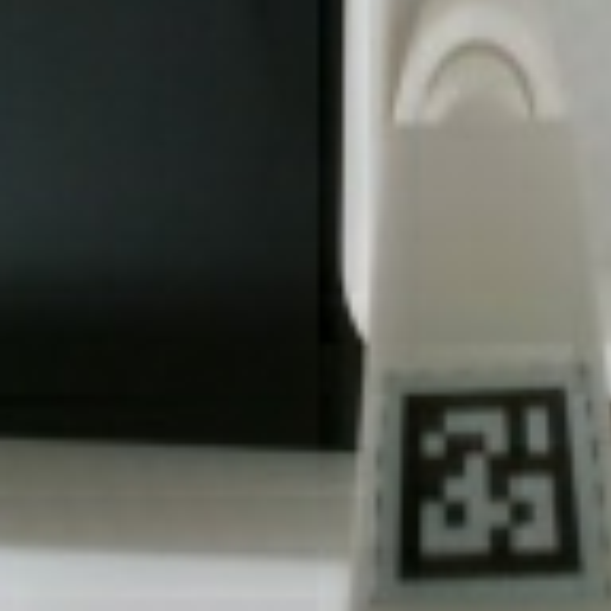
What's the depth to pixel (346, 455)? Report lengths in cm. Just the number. 23.3
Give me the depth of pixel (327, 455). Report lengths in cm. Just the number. 23.4
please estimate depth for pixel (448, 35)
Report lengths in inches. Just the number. 7.3
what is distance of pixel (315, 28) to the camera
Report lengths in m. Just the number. 0.215
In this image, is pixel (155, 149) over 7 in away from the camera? yes
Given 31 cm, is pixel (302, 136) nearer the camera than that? yes
